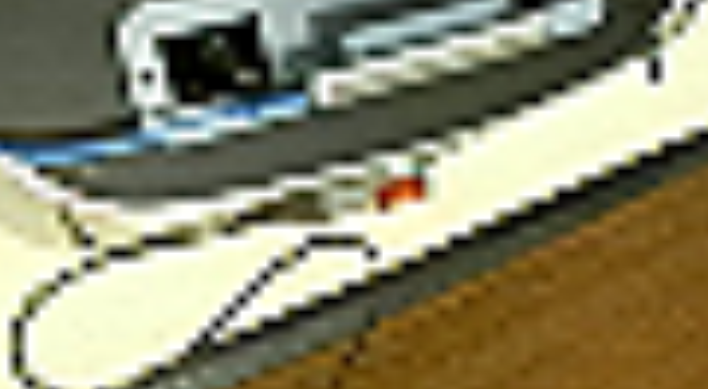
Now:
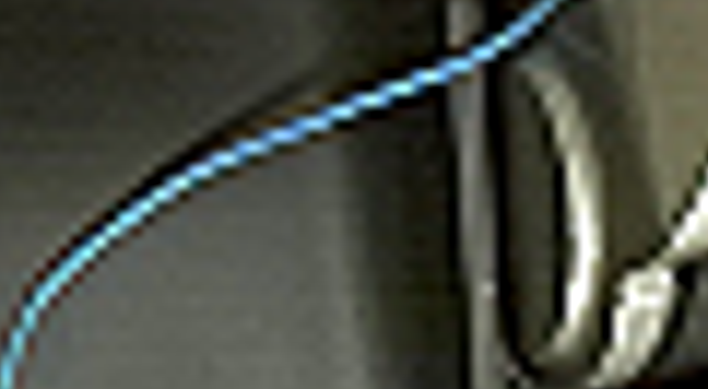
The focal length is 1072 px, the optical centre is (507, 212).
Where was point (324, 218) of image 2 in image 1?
out of view
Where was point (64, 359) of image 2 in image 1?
out of view
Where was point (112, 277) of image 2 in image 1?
out of view
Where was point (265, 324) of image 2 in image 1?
out of view
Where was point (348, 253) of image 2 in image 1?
out of view
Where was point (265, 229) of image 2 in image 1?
out of view
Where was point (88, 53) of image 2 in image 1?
out of view
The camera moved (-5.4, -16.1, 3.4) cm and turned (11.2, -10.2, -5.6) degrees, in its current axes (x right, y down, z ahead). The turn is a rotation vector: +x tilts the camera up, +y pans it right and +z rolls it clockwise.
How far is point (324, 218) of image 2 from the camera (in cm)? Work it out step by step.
Same point in image 1: out of view, so can't triangulate
Estimated depth ≈ 34.7 cm
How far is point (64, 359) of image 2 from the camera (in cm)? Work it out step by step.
Same point in image 1: out of view, so can't triangulate
Estimated depth ≈ 32.7 cm
